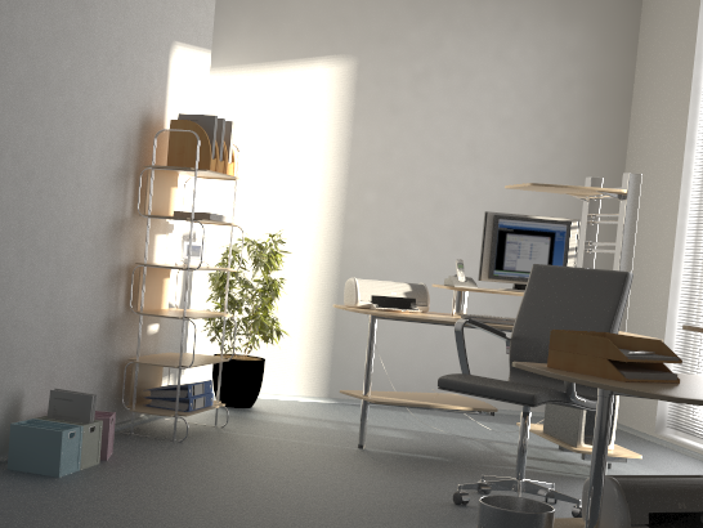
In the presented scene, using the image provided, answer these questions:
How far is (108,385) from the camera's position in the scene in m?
5.75

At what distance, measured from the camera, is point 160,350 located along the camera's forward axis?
20.9ft

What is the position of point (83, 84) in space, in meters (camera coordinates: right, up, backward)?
(-1.24, 0.83, -5.23)

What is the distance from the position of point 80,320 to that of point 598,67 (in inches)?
171

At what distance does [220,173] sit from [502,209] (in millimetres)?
2699

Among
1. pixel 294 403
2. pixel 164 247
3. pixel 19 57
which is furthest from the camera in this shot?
pixel 294 403

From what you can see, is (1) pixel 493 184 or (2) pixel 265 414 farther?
(1) pixel 493 184

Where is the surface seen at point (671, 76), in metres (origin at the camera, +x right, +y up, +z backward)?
(2.05, 1.20, -7.64)

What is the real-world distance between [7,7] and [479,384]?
246 centimetres

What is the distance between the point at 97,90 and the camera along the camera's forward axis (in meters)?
5.37

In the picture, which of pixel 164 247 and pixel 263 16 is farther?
pixel 263 16

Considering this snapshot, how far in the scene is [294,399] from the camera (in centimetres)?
767

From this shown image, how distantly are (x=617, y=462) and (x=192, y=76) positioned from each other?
3.20 metres

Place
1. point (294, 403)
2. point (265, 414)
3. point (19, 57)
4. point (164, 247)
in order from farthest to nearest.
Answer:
1. point (294, 403)
2. point (265, 414)
3. point (164, 247)
4. point (19, 57)

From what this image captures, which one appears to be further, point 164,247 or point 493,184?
point 493,184

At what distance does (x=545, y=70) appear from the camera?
8.01 metres

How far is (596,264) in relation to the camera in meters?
8.14

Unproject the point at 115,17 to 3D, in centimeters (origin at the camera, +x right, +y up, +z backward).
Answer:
(-114, 119, -549)

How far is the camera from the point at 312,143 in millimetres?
7676

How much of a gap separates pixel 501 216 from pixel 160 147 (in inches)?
74.0

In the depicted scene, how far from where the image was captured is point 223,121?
6.04m

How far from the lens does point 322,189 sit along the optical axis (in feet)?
25.3

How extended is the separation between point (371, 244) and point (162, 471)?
10.5ft
